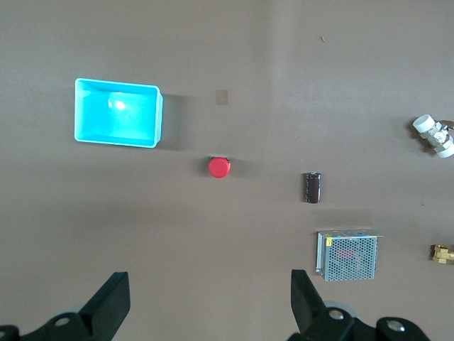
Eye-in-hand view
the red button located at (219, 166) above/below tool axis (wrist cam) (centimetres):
up: 4
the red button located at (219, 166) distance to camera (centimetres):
51
